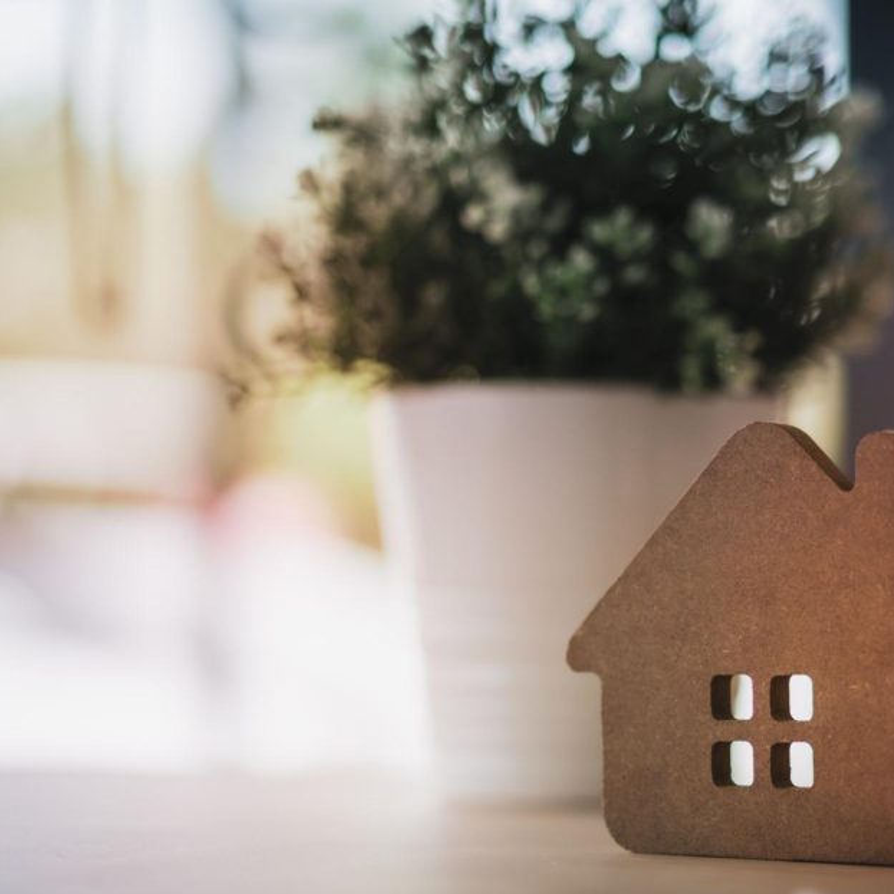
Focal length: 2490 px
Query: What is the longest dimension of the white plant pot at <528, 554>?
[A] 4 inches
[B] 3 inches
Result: A
